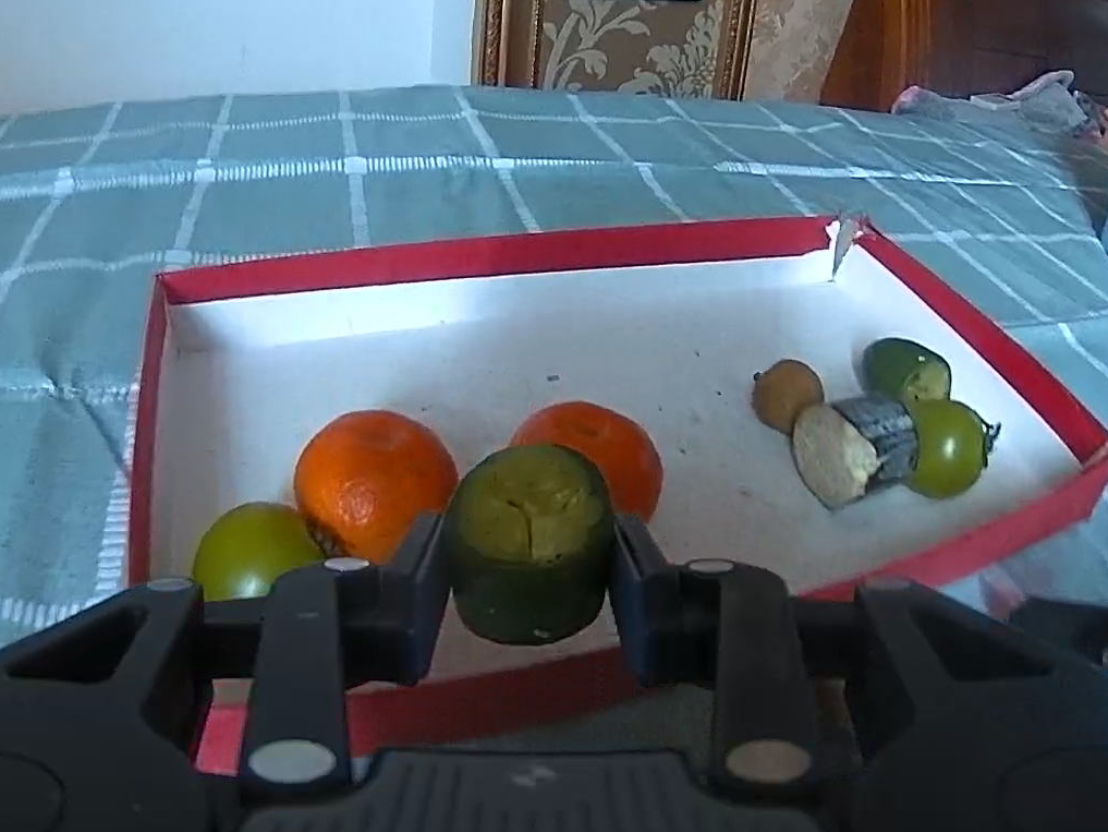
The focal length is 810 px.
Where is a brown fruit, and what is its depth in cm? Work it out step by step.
Position in the image: (786, 386)
Edge pixels: (759, 418), (810, 367)
Apparent size = sqrt((810 - 759)^2 + (418 - 367)^2) = 72 px
Physical size ≈ 2.6 cm
Depth = focal length * physical size / apparent size = 810 * 2.6 / 72 = 29.2 cm
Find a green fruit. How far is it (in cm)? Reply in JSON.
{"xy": [895, 366], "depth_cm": 28.4}
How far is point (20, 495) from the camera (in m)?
0.217
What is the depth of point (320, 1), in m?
0.796
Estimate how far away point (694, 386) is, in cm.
30.3
